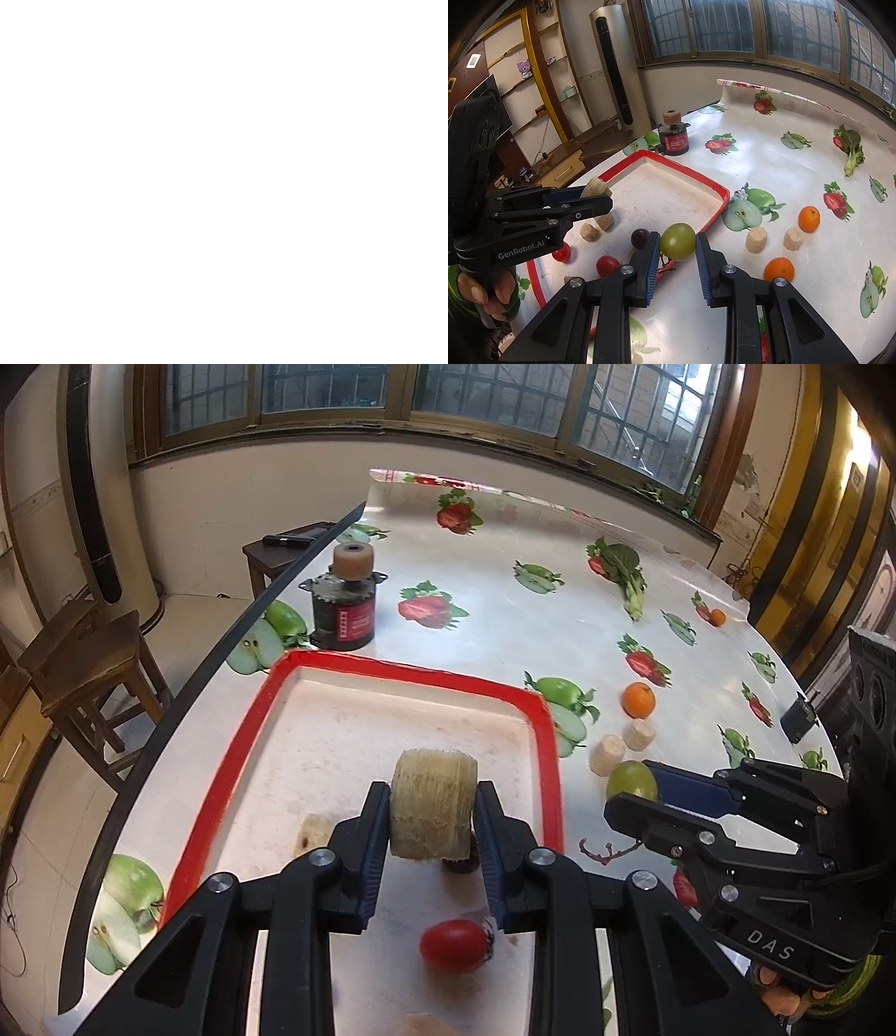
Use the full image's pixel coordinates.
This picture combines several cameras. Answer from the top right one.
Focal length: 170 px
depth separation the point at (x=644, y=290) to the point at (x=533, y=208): 5.9 cm.
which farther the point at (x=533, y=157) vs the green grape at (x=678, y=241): The point at (x=533, y=157).
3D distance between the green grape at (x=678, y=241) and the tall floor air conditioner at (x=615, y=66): 187.4 cm.
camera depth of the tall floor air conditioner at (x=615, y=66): 131.7 cm.
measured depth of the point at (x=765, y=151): 32.1 cm.
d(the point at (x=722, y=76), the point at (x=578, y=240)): 146.2 cm.
